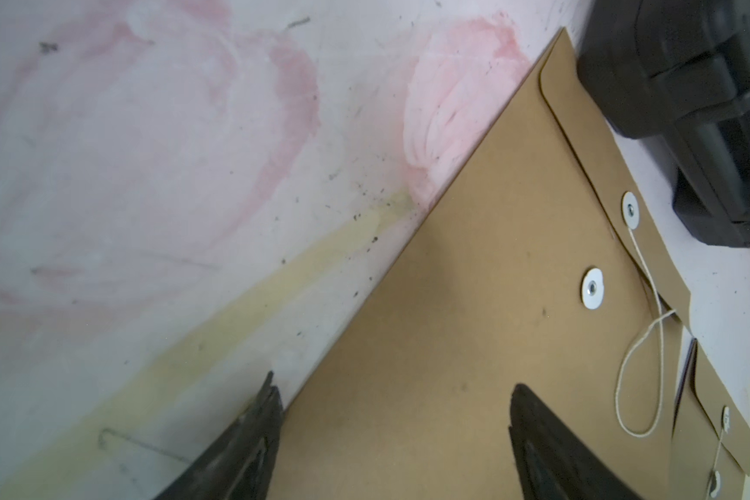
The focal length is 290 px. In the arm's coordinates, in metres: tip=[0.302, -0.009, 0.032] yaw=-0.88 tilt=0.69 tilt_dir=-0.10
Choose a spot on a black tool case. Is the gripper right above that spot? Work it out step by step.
Black tool case: pixel (697, 63)
Spot straight below the gripper: (371, 379)
Gap right in the image ≈ 0.148 m
Gap up in the image ≈ 0.128 m
Image right, in the arm's axes = (cos(yaw), sin(yaw)) = (cos(-0.88), sin(-0.88)) = (0.637, -0.771)
Image up, in the arm's axes = (-sin(yaw), cos(yaw)) = (0.771, 0.637)
Move = gap right · image right + gap up · image up = 0.148 · (0.637, -0.771) + 0.128 · (0.771, 0.637) = (0.193, -0.033) m
New position = tip + move = (0.302, -0.009) + (0.193, -0.033) = (0.495, -0.042) m
Distance to move = √(0.193² + (-0.033)²) = 0.196 m
Lined up (within 0.02 m)? 0.196 ≥ 0.02, so no
